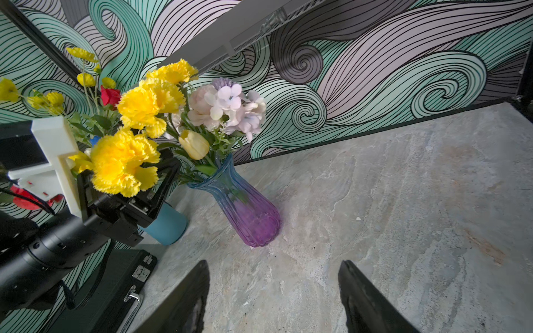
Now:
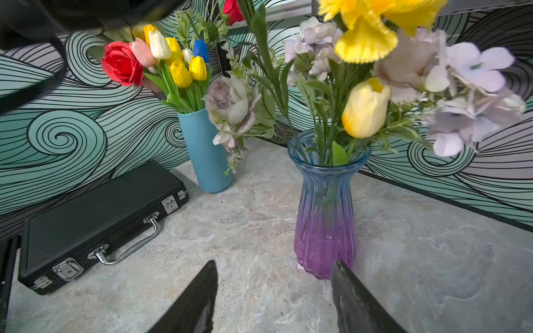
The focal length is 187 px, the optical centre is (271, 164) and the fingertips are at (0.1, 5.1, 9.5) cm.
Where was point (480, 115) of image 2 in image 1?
[246, 117]
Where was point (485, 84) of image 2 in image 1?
[235, 105]
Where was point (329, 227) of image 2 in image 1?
[256, 208]
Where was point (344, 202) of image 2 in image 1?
[246, 188]
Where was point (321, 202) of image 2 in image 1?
[227, 199]
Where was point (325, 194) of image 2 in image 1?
[230, 192]
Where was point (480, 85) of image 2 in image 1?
[233, 107]
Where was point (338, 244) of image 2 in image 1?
[267, 215]
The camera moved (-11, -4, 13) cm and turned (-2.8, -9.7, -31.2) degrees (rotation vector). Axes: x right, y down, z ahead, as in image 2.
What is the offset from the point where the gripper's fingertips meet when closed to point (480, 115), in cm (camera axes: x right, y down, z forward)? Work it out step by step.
Same point in image 1: (246, 117)
Lens distortion: small
With the camera's turn undone = (246, 117) rotated by (2.8, 9.7, 31.2) degrees = (307, 110)
Parallax in x = 307 − 480 = -173 px
Pixels from centre = 307 − 271 = 36 px
Depth = (focal length × move right − pixels from centre × move ahead) / parallax = (187 × (-11) − 36 × 13) / (-173) = (-2057 − 468) / (-173) = -2525 / (-173) = 14.6 cm
Right of the camera ≈ 16.4 cm
Down from the camera ≈ -3.6 cm
Offset = (right, down, depth) − fingertips = (16.4, -3.6, 14.6) − (0.1, 5.1, 9.5) = (16.3, -8.7, 5.1) cm
Between the fingers? no
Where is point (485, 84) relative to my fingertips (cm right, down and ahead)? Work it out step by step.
Same point in image 1: (235, 105)
Lens distortion: small
With the camera's turn undone = (235, 105) rotated by (2.8, 9.7, 31.2) degrees = (304, 94)
Parallax in x = 304 − 485 = -181 px
Pixels from centre = 304 − 271 = 33 px
Depth = (focal length × move right − pixels from centre × move ahead) / parallax = (187 × (-11) − 33 × 13) / (-181) = (-2057 − 429) / (-181) = -2486 / (-181) = 13.7 cm
Right of the camera ≈ 15.8 cm
Down from the camera ≈ -5.6 cm
Offset = (right, down, depth) − fingertips = (15.8, -5.6, 13.7) − (0.1, 5.1, 9.5) = (15.7, -10.7, 4.2) cm
Between the fingers? no
